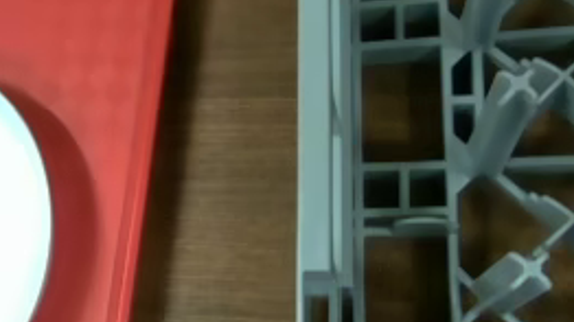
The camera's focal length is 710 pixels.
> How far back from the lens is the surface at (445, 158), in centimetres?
Roughly 29.4 centimetres.
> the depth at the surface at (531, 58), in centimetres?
Somewhere near 30.8 centimetres.
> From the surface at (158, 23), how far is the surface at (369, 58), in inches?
Roughly 3.8 inches in a straight line.
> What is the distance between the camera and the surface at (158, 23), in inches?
Approximately 13.0 inches.
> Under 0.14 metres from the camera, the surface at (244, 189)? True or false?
False
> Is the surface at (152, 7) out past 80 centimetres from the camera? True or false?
False
